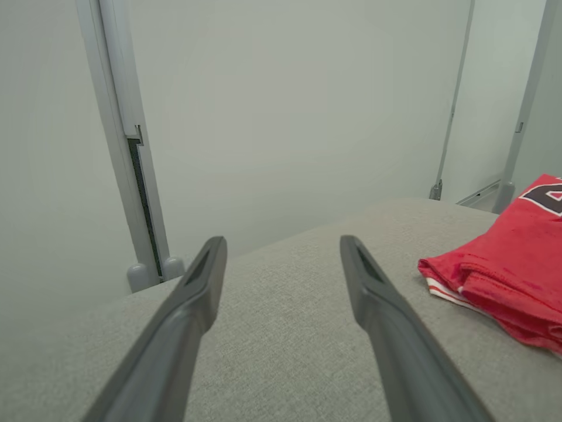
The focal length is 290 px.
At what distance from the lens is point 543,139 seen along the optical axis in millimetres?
947

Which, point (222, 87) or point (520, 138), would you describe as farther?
point (520, 138)

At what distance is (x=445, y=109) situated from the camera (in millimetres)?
1009

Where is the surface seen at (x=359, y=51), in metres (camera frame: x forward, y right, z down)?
(0.721, 0.195, -0.397)

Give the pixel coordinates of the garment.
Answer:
(547, 275)

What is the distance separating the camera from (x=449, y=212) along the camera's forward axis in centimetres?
49.7

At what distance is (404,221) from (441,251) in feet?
0.364

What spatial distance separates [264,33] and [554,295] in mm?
609

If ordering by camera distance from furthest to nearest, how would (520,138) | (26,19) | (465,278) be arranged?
(520,138) → (26,19) → (465,278)

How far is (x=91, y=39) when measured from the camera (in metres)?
0.446

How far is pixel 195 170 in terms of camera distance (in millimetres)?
584

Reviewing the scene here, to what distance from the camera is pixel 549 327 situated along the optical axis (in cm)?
19.7

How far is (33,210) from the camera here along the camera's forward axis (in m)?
0.465

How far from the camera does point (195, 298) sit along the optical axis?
0.076 meters

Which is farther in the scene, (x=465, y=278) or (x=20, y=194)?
(x=20, y=194)

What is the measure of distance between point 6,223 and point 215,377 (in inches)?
18.59

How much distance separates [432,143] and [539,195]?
816 millimetres

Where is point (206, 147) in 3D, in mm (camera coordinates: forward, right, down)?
(583, -147, -126)
